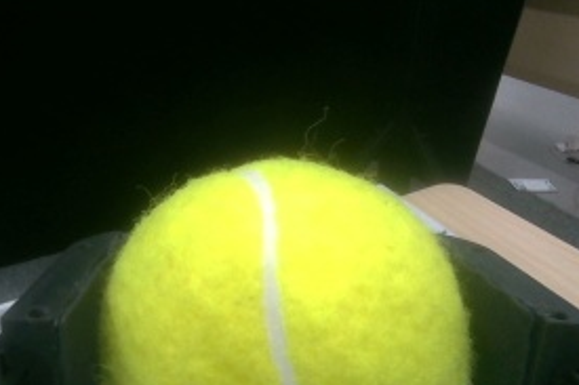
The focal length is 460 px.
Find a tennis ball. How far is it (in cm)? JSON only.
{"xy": [285, 322], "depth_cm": 6.4}
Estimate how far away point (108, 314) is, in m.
0.077
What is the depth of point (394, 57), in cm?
116.1
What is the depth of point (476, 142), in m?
1.260
